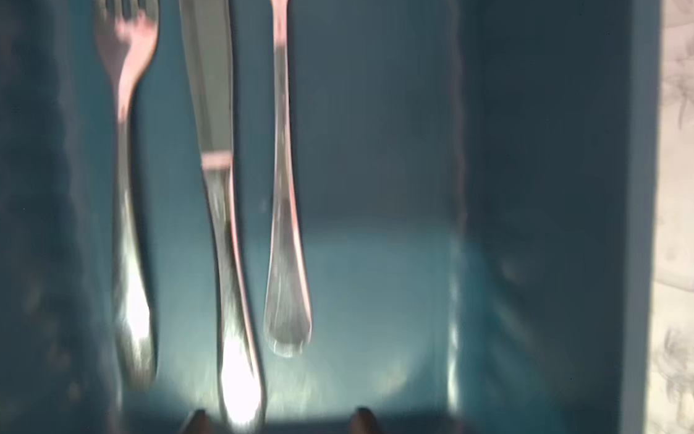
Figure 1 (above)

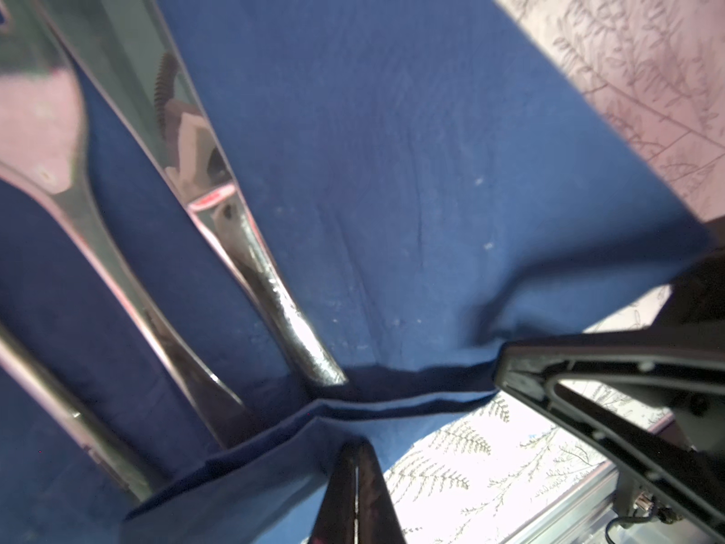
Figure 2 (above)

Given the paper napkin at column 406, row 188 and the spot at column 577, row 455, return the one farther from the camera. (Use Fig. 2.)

the spot at column 577, row 455

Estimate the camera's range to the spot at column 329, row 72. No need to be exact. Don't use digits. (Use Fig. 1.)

fourteen centimetres

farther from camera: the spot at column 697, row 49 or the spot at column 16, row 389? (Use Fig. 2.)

the spot at column 697, row 49

